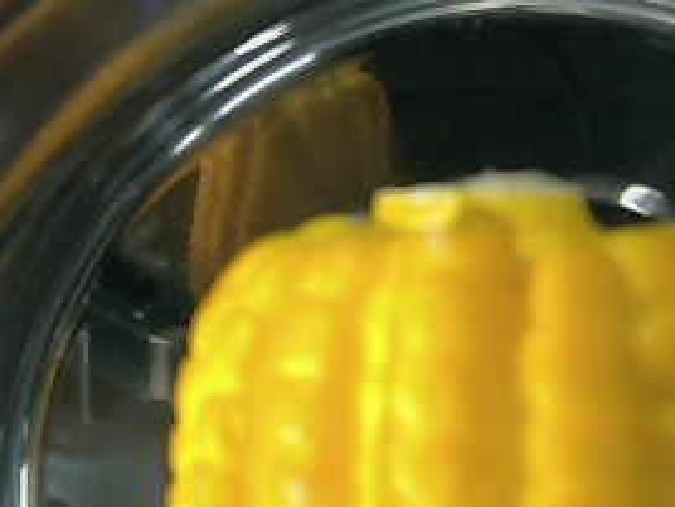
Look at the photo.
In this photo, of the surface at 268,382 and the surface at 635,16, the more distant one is the surface at 635,16.
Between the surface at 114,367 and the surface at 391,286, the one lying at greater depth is the surface at 114,367.
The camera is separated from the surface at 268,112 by 18.7cm.
